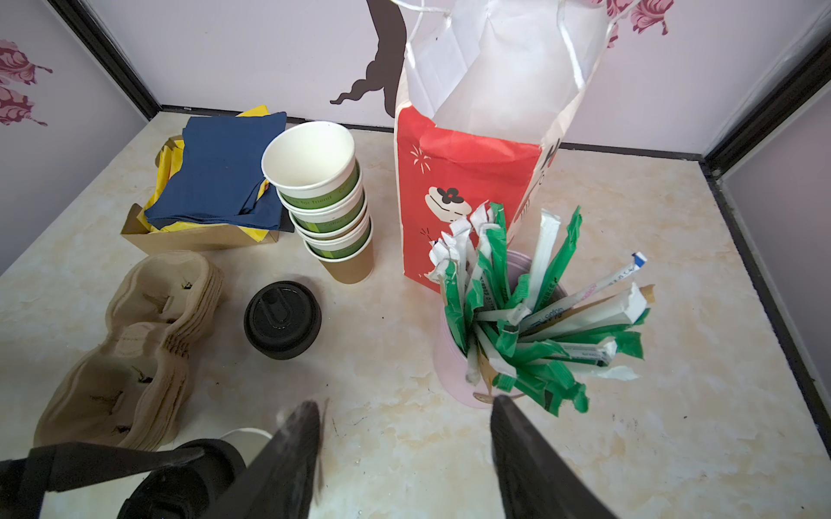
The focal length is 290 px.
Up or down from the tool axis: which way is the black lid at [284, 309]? Down
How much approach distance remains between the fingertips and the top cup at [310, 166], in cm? Roughly 25.4 cm
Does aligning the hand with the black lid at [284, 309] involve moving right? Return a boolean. False
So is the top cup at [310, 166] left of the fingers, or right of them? Left
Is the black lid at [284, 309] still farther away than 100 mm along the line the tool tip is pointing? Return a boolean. True
